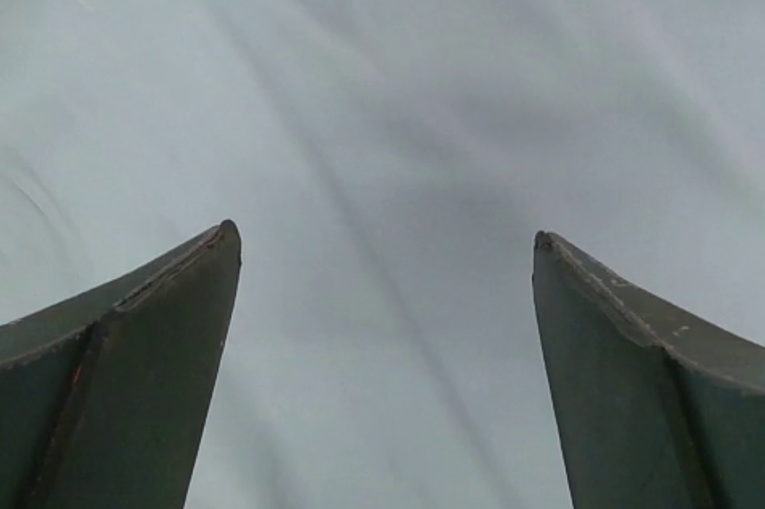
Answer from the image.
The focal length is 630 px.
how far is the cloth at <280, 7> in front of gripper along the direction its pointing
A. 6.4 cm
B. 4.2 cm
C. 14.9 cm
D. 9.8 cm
C
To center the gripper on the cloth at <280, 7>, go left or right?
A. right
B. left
B
